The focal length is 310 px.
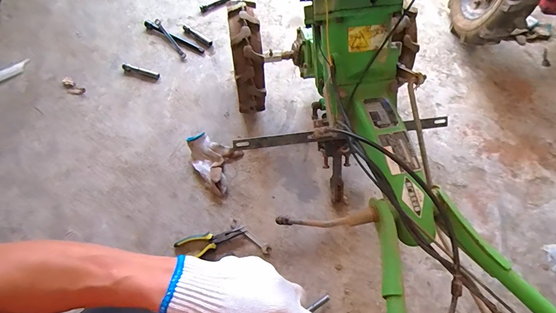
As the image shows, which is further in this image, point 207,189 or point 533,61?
point 533,61

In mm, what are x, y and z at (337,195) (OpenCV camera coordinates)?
(168, 108, 872)

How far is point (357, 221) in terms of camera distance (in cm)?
50.3

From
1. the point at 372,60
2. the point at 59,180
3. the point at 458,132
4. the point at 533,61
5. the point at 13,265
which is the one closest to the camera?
the point at 13,265

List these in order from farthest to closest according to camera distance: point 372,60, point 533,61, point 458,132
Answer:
point 533,61 → point 458,132 → point 372,60

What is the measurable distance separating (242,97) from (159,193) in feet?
1.229

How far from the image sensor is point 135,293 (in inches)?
11.52

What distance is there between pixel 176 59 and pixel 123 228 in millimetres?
609

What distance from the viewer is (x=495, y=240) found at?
2.876 feet

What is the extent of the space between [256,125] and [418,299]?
26.35 inches

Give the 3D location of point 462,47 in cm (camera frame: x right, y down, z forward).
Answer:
(68.7, -40.7, 116.2)

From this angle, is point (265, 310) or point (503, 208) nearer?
point (265, 310)

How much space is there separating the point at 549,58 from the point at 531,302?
1123mm

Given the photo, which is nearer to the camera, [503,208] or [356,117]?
[356,117]

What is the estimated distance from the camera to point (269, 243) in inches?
33.32

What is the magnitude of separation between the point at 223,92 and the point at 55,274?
0.817 meters

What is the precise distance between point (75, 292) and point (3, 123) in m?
0.911

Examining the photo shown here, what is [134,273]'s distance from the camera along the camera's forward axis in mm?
304

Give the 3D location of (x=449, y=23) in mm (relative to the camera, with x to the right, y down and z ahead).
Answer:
(662, -514, 1204)

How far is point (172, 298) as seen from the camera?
0.949 ft

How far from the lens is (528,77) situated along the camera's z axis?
1.117 metres

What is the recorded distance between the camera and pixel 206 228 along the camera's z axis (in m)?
0.864

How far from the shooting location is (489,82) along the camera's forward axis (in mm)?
1105
